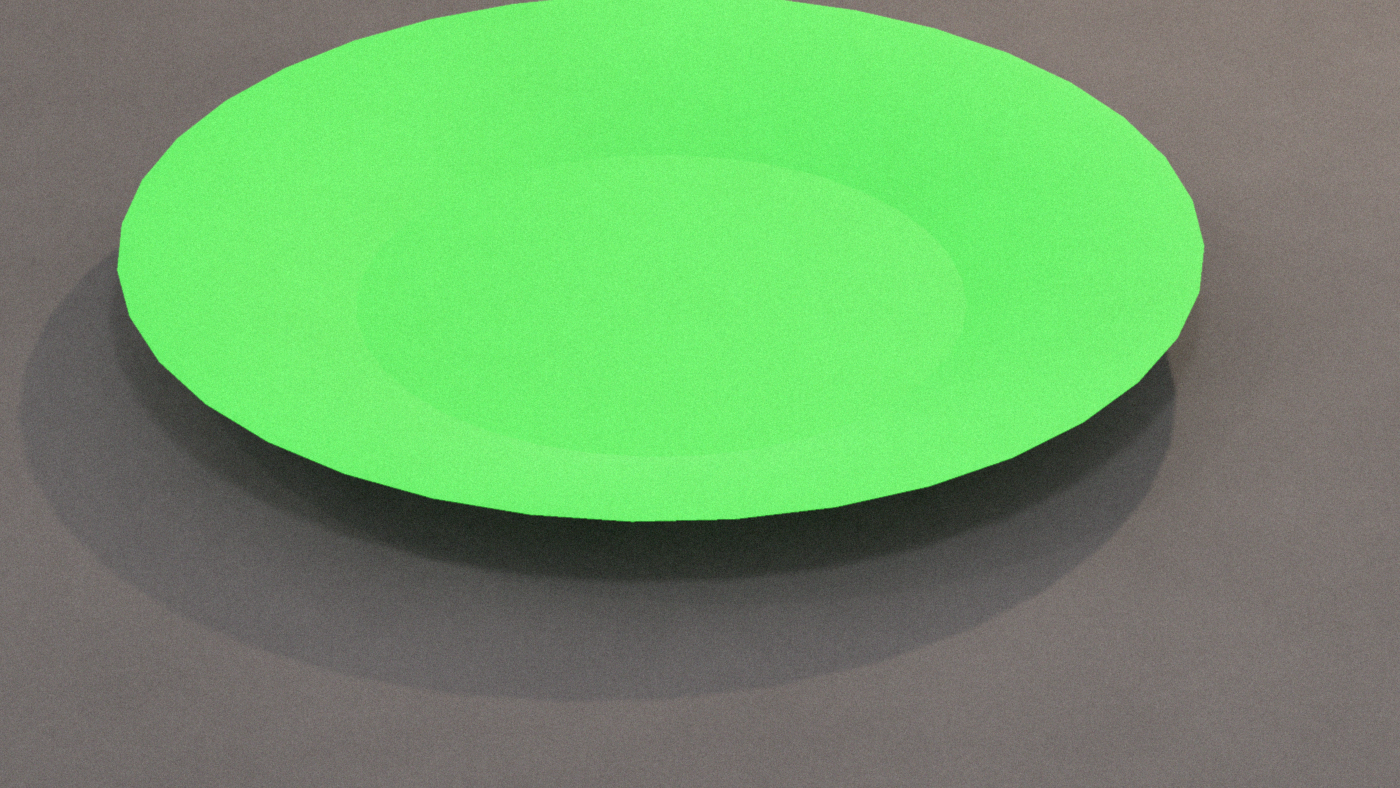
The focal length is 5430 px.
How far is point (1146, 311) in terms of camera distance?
2.955ft

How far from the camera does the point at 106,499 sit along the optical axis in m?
0.879

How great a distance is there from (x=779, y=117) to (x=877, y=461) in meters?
0.128

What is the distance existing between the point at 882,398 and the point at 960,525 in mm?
35

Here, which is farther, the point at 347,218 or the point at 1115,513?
the point at 347,218

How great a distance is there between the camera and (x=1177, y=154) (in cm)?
98.1

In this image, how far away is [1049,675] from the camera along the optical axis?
0.834m

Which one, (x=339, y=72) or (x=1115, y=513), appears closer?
(x=1115, y=513)

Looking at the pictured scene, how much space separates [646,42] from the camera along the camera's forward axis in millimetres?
990

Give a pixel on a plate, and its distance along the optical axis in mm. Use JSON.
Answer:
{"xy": [660, 258], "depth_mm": 940}

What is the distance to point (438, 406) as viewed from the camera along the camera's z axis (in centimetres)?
89.6

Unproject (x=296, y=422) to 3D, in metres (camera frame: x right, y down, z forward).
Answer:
(-0.065, 0.005, 0.871)

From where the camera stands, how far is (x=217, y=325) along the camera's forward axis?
0.901 meters

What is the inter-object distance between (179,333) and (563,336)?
2.62 inches

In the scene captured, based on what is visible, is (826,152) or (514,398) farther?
(826,152)

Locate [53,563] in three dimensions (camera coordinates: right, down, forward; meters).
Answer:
(-0.103, 0.027, 0.862)

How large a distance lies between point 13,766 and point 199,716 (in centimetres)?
3.0

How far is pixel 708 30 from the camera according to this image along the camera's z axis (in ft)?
3.254
